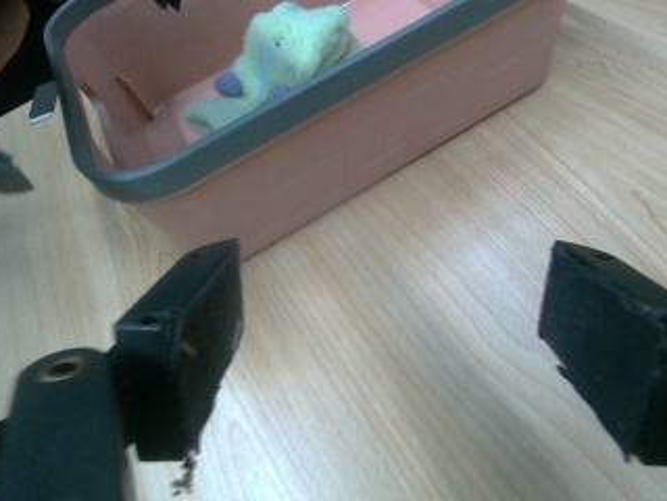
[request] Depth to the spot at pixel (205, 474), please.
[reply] ~0.202 meters
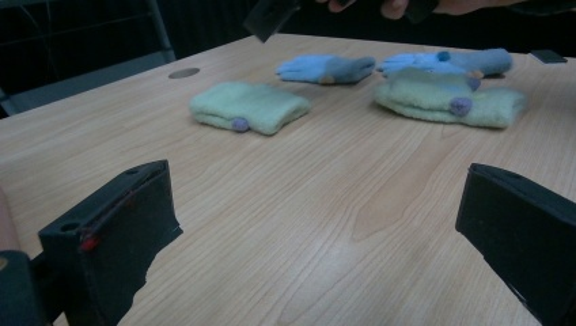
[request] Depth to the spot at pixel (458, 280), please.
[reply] ~0.136 meters
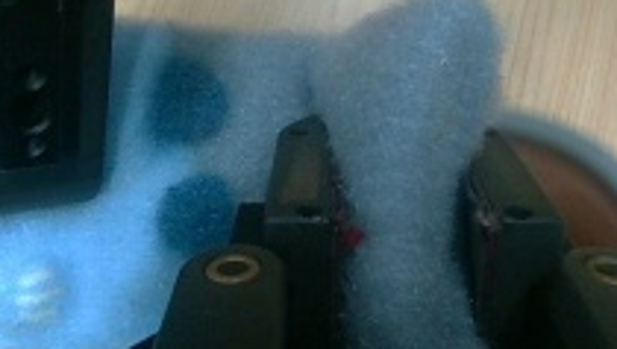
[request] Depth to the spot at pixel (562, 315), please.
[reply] ~0.068 meters
